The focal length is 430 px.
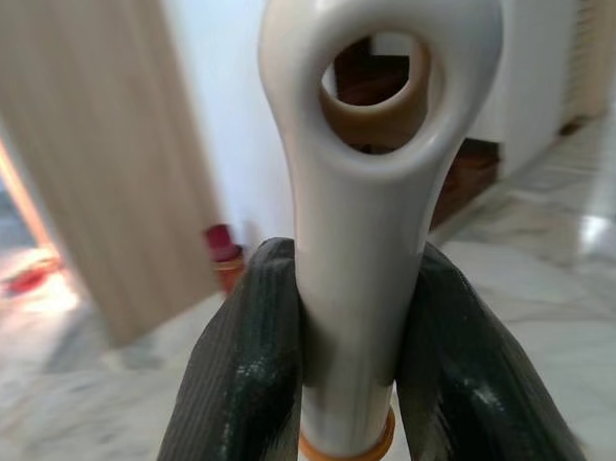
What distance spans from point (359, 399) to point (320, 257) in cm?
3.5

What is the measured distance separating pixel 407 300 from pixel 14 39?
44.20 inches

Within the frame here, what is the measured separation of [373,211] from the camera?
60 millimetres

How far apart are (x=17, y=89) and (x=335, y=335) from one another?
3.625ft

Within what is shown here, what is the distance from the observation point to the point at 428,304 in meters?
0.069

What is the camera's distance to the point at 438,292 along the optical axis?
0.070m

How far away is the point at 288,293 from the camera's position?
67 mm

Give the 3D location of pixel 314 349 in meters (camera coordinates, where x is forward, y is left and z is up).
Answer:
(0.076, -0.001, -0.021)

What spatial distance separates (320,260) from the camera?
0.066 meters

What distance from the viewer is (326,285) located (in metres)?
0.067

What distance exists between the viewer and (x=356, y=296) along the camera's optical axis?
0.067m

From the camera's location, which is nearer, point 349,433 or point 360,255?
point 360,255

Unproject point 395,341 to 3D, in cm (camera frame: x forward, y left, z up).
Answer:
(7.6, -1.6, -2.0)

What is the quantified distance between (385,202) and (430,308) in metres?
0.020

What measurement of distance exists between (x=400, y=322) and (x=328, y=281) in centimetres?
1.6

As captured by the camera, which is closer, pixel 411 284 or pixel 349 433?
pixel 411 284

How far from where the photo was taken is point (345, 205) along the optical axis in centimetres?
6.0

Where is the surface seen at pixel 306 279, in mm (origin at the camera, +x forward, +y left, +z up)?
(69, 0, -8)

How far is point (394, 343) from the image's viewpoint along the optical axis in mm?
77
